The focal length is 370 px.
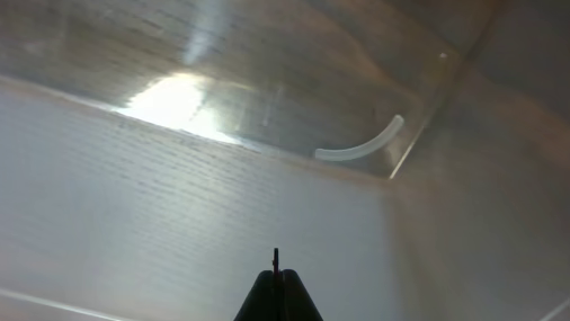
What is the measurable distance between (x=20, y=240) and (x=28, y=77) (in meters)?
0.11

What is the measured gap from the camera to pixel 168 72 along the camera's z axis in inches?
5.74

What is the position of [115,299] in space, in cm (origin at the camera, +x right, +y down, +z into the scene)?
(-10.9, 8.9, 23.0)

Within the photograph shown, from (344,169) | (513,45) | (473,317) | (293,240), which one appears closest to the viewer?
(513,45)

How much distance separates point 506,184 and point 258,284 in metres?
0.13

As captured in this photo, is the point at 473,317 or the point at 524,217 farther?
the point at 473,317

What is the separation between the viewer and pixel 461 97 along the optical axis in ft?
0.47

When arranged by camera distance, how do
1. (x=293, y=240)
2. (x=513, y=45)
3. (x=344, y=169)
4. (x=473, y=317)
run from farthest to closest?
(x=473, y=317), (x=293, y=240), (x=344, y=169), (x=513, y=45)

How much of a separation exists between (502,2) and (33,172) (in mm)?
215

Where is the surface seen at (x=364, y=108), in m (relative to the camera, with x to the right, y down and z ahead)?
(0.032, -0.021, 0.149)

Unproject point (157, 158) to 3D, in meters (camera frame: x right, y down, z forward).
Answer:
(-0.060, -0.001, 0.169)

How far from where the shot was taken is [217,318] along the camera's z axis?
0.23 meters

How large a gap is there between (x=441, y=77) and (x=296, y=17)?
0.06 meters

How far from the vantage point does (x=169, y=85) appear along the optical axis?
149mm

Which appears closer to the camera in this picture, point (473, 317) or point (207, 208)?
point (207, 208)

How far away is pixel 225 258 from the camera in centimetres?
20.2

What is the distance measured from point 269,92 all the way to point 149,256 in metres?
0.12

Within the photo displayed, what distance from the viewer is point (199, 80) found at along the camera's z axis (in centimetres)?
14.7

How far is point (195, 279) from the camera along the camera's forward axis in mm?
214

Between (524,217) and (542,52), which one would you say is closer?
(542,52)

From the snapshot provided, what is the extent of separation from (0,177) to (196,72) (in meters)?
0.12

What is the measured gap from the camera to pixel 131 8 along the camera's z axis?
13.3 centimetres

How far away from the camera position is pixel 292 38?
136 millimetres
